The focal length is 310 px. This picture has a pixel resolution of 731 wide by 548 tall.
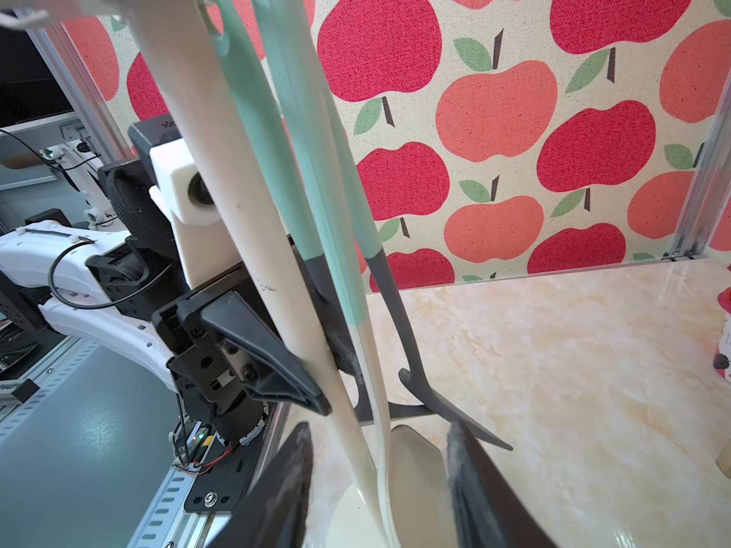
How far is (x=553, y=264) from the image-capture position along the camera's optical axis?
62.8 cm

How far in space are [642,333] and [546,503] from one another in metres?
0.283

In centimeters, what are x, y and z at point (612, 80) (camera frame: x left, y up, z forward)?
(-38.0, 27.8, 44.7)

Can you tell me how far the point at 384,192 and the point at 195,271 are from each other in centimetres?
44.5

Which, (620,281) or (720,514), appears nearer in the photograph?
(720,514)

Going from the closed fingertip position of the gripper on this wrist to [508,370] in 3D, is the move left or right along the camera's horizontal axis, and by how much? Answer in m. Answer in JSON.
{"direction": "right", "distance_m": 0.198}

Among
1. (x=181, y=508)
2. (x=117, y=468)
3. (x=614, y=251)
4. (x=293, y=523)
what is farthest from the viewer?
(x=614, y=251)

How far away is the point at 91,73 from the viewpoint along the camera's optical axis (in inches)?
20.50

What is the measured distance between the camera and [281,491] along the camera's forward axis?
0.255 ft

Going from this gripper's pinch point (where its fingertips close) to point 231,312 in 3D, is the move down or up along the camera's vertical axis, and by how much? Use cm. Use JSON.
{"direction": "up", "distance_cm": 2.9}

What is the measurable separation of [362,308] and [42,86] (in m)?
0.872

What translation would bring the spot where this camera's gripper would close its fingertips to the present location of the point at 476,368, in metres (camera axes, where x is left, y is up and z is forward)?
(-0.157, -0.079, 0.345)

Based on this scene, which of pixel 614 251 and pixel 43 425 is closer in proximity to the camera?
pixel 43 425

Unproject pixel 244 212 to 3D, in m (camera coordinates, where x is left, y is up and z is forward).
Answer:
(0.043, 0.021, 0.110)

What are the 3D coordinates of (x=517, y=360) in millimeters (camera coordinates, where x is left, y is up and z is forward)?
(-219, -115, 436)

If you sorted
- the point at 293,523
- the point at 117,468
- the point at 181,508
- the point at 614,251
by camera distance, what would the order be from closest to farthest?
the point at 293,523 → the point at 181,508 → the point at 117,468 → the point at 614,251

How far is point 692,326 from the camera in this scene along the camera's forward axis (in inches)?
16.44

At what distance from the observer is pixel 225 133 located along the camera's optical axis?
3.89 inches

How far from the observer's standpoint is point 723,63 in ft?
1.393

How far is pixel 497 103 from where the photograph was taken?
47.7cm

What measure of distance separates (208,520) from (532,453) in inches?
14.69

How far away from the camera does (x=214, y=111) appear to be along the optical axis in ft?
0.313

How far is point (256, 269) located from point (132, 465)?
1.589 feet

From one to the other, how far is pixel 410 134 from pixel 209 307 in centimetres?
45.3

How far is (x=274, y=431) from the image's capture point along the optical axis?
1.400 ft

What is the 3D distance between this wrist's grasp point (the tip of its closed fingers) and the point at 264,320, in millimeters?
94
